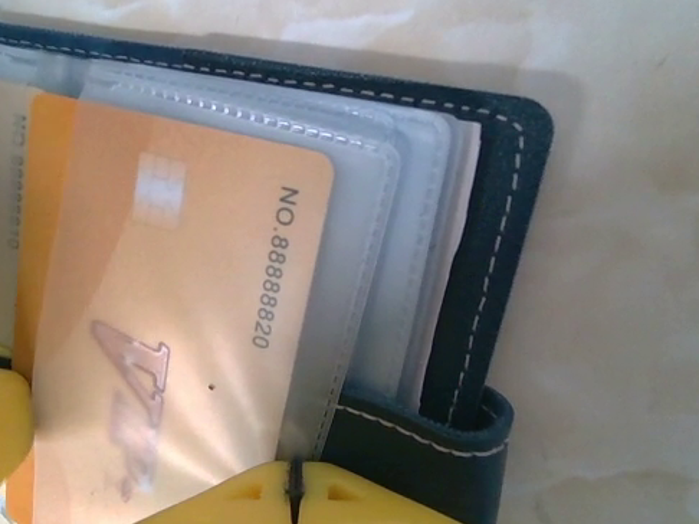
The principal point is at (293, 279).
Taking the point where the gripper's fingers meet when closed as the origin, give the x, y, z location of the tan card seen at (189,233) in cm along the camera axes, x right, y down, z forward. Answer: (-1.7, -4.2, -0.6)
